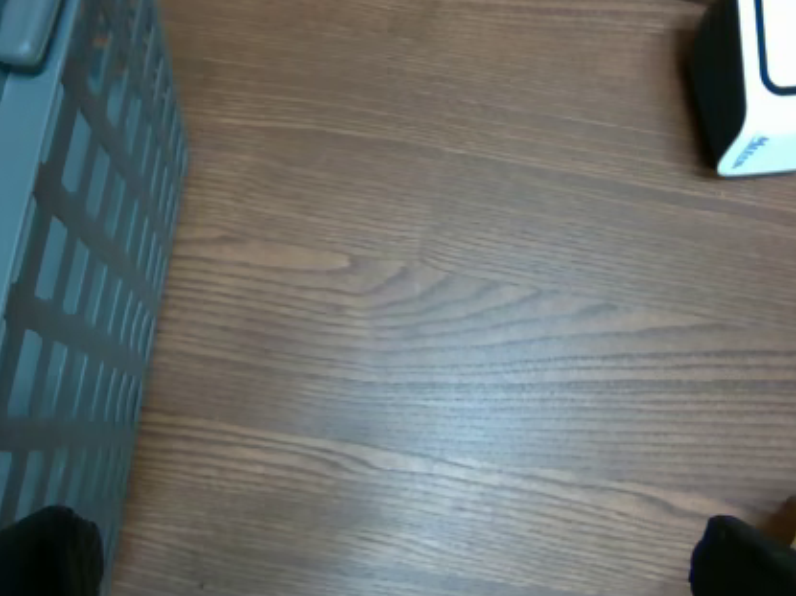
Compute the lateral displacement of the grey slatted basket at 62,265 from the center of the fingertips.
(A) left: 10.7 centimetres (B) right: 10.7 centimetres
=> A
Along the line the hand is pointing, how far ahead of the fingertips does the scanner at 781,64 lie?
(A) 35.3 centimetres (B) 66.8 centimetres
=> A
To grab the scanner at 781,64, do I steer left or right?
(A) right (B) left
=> A
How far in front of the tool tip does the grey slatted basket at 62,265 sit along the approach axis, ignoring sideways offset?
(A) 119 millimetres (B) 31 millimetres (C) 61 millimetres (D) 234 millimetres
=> A
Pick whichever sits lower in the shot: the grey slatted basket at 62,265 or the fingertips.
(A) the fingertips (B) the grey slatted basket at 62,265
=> A
